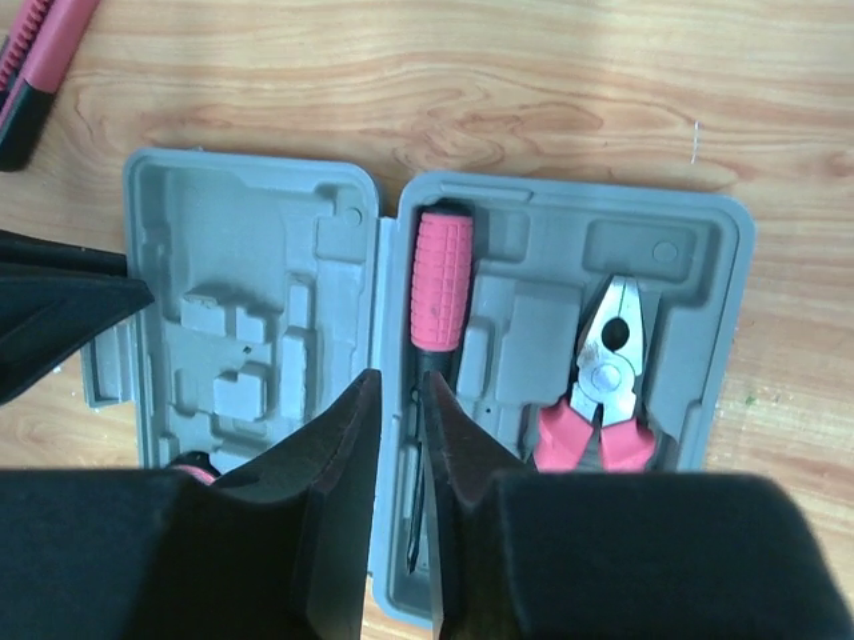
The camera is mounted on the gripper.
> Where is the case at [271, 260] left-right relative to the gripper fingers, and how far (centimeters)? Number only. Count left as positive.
6.3
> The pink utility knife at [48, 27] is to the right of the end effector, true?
no
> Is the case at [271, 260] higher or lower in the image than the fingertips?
higher
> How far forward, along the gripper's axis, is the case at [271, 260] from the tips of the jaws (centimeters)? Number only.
9.2
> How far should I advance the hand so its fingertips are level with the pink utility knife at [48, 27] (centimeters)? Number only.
17.2
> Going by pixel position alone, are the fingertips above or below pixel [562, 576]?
above
